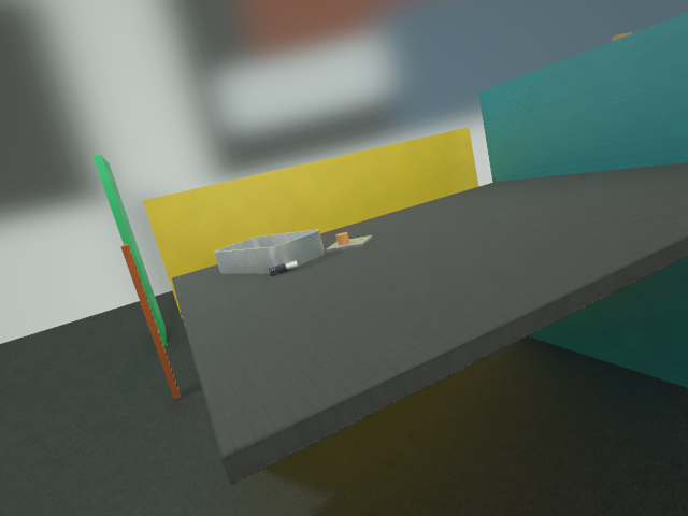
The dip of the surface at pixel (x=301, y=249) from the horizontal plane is 90 deg.
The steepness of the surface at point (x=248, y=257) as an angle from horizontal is 90 deg.
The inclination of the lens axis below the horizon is 12 deg.
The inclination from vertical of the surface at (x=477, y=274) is 90 deg.
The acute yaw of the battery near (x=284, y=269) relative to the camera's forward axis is 78 deg.
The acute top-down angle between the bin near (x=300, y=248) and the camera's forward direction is 46 deg.
